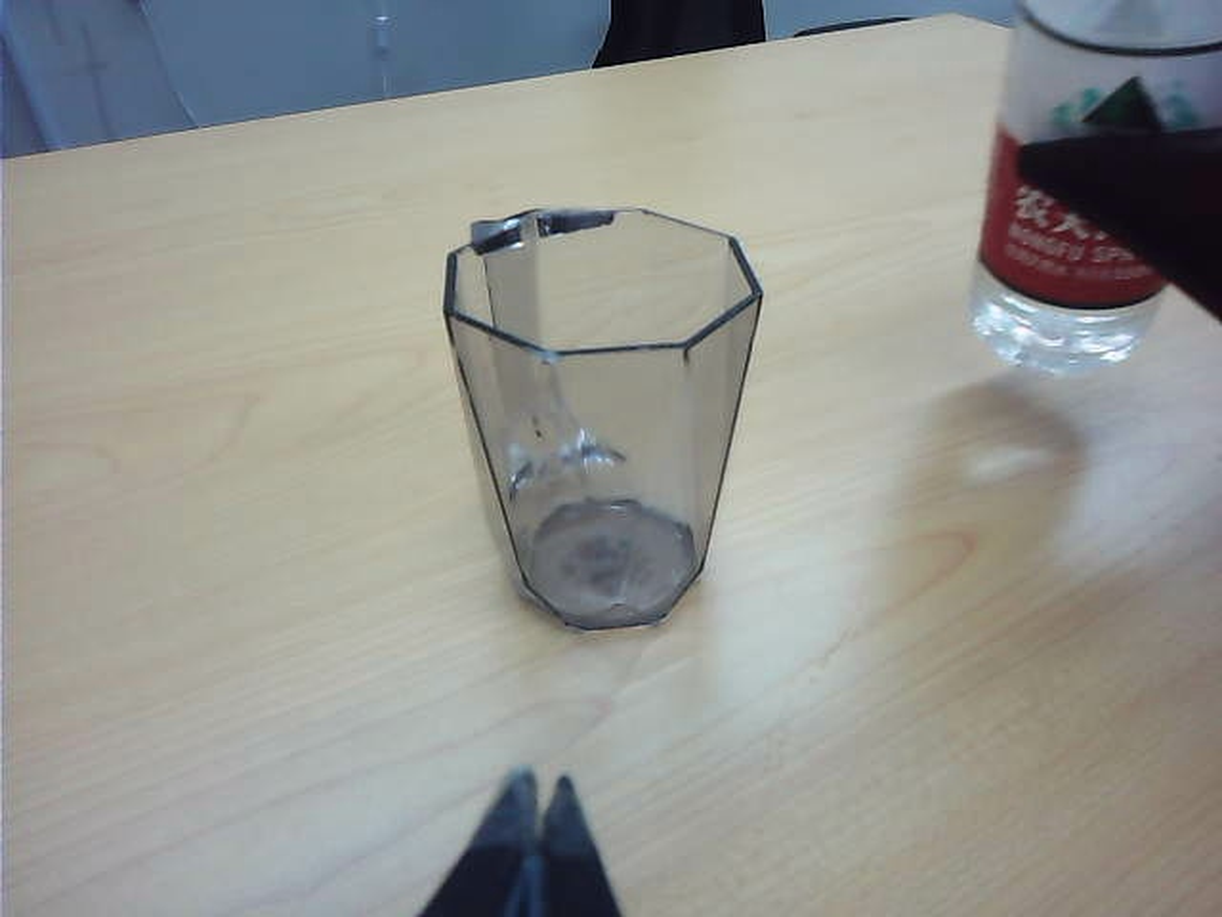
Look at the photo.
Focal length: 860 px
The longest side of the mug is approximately 12.2 cm.
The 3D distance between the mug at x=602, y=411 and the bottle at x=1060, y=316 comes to 18.5 cm.
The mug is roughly 6.8 cm across.
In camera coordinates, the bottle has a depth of 29.8 cm.
